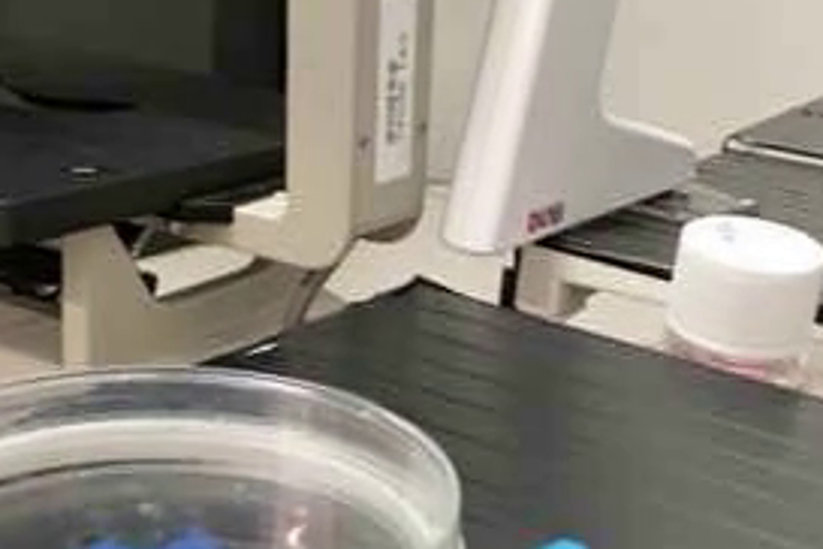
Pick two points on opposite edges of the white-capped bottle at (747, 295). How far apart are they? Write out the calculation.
Physical size: about 3.9 cm
Endpoints: (671, 276), (814, 312)
Size in pixels = sqrt((814 - 671)^2 + (312 - 276)^2) = 147 px
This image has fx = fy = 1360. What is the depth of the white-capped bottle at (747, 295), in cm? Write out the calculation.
Depth = focal length * physical size / size in pixels = 1360 * 3.9 / 147 = 36.1 cm
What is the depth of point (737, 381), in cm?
34.2
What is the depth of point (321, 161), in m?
0.384
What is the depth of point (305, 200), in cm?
39.0
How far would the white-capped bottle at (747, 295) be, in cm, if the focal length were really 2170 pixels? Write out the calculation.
Depth = focal length * physical size / size in pixels = 2170 * 3.9 / 147 = 57.6 cm
